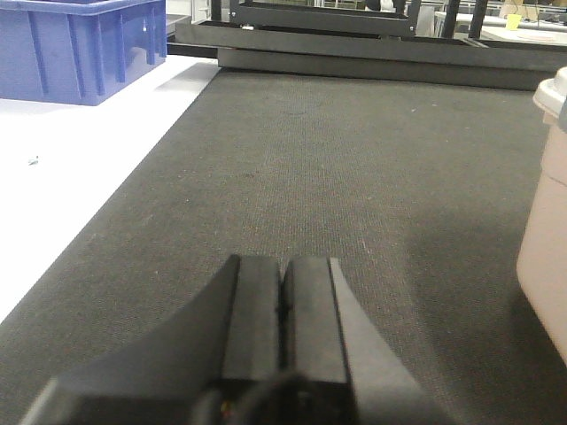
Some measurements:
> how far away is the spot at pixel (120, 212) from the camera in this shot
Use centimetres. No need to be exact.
It's about 41 cm away.
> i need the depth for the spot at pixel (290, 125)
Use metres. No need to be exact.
Its depth is about 0.66 m.
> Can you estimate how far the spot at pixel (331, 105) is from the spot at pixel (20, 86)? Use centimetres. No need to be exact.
It comes to 53 cm.
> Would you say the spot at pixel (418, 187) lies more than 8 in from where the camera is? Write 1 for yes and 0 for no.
1
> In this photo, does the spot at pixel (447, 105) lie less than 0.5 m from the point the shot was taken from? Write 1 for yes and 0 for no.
0
